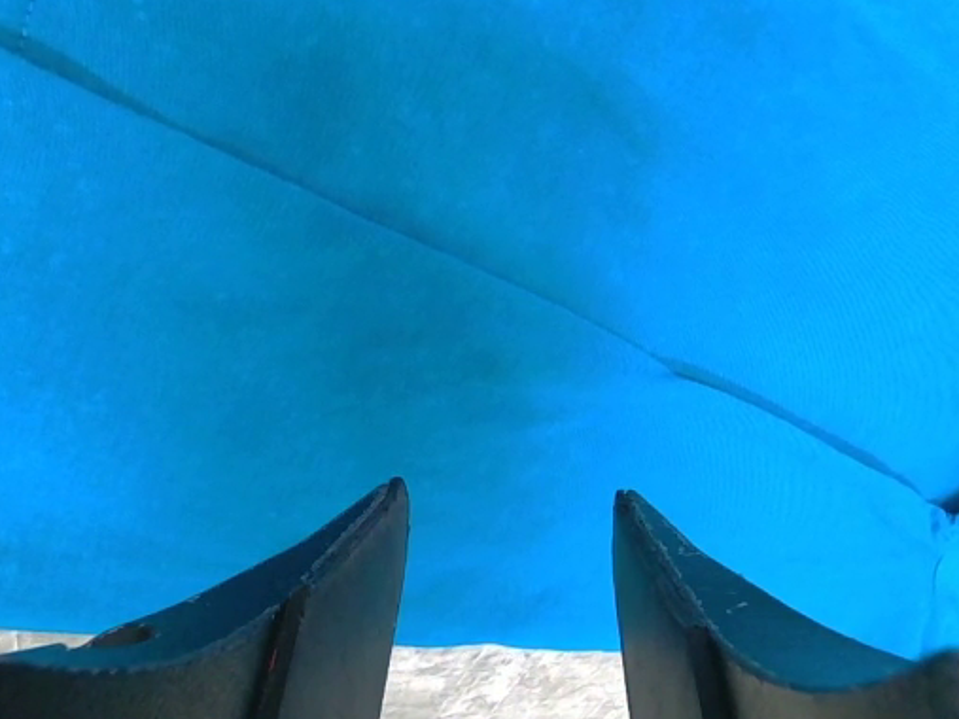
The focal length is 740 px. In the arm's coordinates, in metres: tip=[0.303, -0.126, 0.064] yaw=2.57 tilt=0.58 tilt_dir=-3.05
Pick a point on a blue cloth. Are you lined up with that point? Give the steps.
Blue cloth: pixel (765, 245)
Spot straight below the gripper: (420, 387)
Error right in the picture ≈ 0.106 m
Error up in the picture ≈ 0.024 m
Picture right, in the arm's axes = (cos(yaw), sin(yaw)) = (cos(2.57), sin(2.57)) = (-0.841, 0.541)
Picture up, in the arm's axes = (-sin(yaw), cos(yaw)) = (-0.541, -0.841)
Move = error right × picture right + error up × picture up = 0.106 × (-0.841, 0.541) + 0.024 × (-0.541, -0.841) = (-0.102, 0.037) m
New position = tip + move = (0.303, -0.126) + (-0.102, 0.037) = (0.201, -0.089) m
Length of the move = √((-0.102)² + 0.037²) = 0.109 m
Lined up (within 0.02 m)? 0.109 ≥ 0.02, so no
